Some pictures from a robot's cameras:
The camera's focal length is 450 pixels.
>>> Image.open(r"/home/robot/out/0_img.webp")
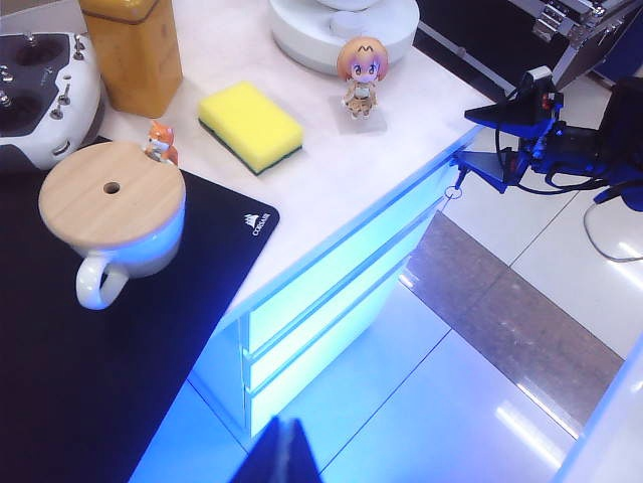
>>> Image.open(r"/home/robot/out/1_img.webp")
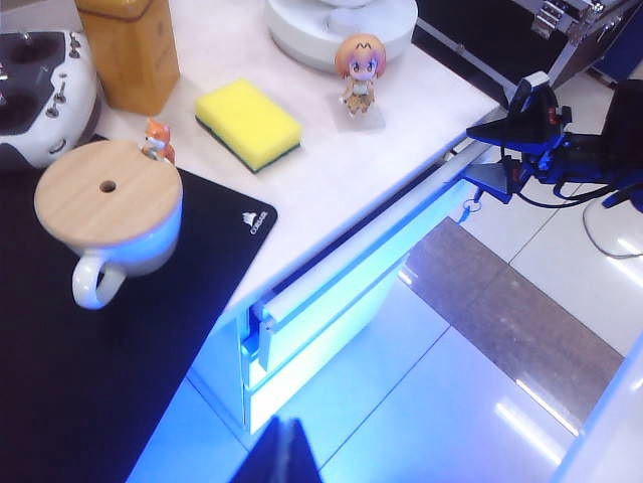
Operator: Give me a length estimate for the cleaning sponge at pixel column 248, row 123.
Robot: close to 104 millimetres
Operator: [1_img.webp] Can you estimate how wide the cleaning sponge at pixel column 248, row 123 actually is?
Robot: roughly 73 millimetres
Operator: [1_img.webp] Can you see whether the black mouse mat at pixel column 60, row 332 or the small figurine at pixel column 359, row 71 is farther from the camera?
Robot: The small figurine is further.
